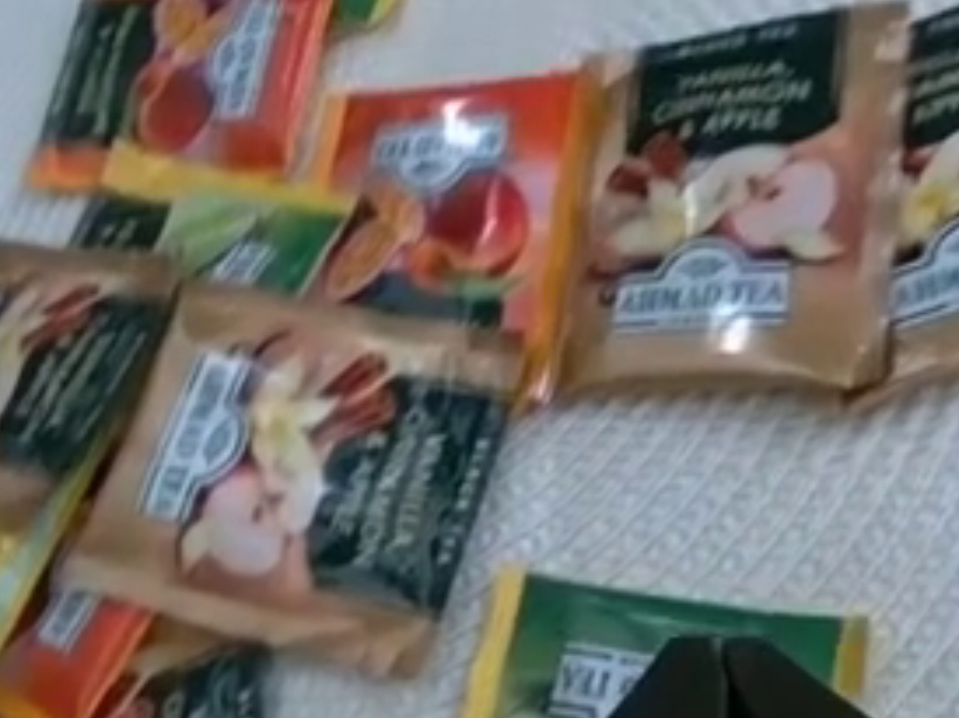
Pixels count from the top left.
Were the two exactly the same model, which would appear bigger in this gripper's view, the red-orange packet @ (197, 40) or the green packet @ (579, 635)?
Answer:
The green packet
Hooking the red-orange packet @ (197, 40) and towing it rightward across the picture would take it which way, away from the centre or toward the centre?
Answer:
Toward the centre
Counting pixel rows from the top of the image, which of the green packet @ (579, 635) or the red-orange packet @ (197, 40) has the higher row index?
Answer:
The green packet
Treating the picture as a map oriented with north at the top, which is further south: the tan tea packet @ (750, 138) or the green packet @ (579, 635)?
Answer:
The green packet
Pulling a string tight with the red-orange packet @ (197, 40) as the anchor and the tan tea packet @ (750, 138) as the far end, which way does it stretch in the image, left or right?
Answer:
Right
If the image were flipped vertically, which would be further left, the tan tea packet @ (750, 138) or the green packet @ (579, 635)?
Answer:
The green packet
